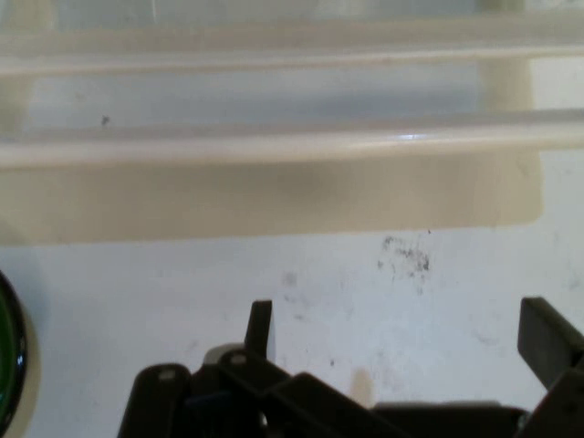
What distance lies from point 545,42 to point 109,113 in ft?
0.98

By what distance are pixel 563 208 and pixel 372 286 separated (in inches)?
5.79

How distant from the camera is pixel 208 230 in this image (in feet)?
1.27

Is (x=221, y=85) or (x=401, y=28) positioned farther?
(x=221, y=85)

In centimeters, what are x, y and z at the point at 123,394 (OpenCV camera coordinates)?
(-10.9, 11.4, 35.8)

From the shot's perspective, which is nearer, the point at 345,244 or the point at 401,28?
the point at 401,28

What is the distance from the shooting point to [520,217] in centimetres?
39.1

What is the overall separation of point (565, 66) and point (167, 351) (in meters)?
0.36

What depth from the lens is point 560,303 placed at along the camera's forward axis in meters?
0.37

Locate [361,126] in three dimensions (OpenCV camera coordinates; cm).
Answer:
(3.5, -4.7, 27.9)

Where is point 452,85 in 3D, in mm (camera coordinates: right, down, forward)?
(120, -100, 418)

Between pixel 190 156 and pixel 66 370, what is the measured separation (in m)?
0.18

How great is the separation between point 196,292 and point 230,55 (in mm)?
184

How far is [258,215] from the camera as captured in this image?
1.284 feet

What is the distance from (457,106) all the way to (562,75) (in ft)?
0.28

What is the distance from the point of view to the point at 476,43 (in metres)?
0.24

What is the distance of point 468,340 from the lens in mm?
367

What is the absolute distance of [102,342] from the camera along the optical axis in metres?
0.37

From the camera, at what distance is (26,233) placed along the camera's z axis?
0.39 m

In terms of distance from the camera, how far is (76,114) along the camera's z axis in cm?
41.2
